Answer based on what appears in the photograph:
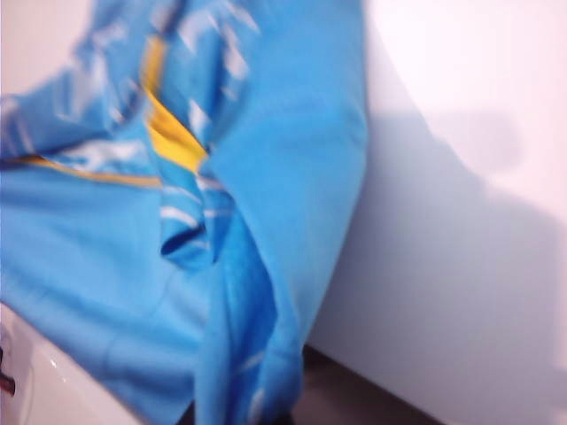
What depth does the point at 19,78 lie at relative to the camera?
0.471 m

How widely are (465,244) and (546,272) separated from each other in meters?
0.030

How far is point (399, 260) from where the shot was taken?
0.190 meters

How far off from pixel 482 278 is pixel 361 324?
0.062m

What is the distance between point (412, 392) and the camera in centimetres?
18.5

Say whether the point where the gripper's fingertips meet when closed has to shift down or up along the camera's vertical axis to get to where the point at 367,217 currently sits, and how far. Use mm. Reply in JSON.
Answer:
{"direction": "up", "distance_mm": 34}

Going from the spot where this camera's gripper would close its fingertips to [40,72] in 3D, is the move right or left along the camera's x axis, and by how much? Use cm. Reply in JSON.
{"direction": "left", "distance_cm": 25.7}

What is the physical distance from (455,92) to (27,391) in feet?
1.664

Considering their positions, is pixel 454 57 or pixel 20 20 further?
pixel 20 20

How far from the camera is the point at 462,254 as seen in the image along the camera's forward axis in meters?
0.173

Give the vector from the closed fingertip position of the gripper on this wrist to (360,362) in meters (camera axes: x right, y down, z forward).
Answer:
(0.044, 0.038, 0.105)

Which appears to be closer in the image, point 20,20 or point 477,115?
point 477,115

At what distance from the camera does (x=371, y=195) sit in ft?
0.654

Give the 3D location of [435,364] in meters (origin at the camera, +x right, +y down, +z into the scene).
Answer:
(0.065, 0.068, 0.179)

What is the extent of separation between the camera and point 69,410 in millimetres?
380

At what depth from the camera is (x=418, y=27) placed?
18.8 cm

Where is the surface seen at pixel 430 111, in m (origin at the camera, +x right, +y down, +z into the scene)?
(0.064, -0.045, 0.183)

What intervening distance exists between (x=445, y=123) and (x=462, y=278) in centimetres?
6.8

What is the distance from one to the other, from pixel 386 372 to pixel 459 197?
0.291 feet

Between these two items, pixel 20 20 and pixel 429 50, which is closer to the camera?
pixel 429 50

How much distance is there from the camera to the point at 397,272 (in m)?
0.191

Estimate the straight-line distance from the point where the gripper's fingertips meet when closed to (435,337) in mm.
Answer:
113

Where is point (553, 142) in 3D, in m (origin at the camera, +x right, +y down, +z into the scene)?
(0.101, -0.026, 0.155)

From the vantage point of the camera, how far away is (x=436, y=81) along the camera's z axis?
182 millimetres

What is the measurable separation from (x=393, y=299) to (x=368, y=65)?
0.379 ft
